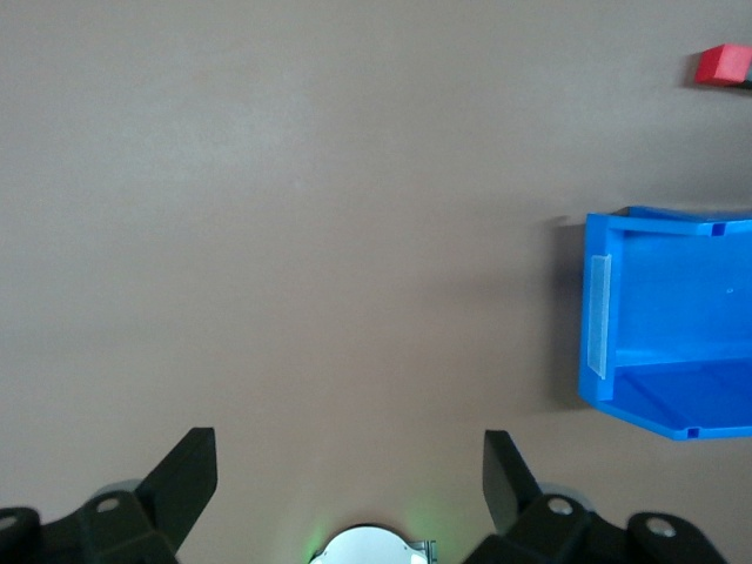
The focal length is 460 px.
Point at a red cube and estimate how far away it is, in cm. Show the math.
Position in the image: (723, 65)
Edge pixels: (723, 45), (723, 86)
Span in pixels = 86 - 45 = 41 px
Real span: about 4.4 cm
Depth = focal length * real span / span in pixels = 460 * 4.4 / 41 = 49.4 cm
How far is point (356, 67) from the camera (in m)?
0.542
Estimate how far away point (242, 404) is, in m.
0.654
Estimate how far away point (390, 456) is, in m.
0.670
